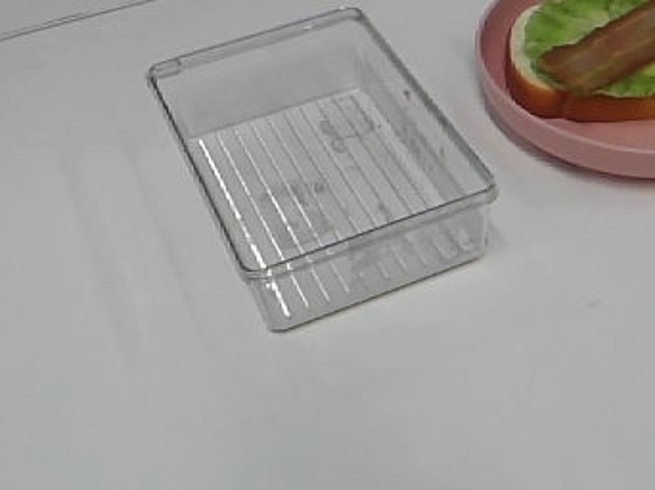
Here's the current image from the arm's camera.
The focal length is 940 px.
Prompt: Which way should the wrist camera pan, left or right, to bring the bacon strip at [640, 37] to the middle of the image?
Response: Right

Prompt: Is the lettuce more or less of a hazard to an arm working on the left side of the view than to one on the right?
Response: Less

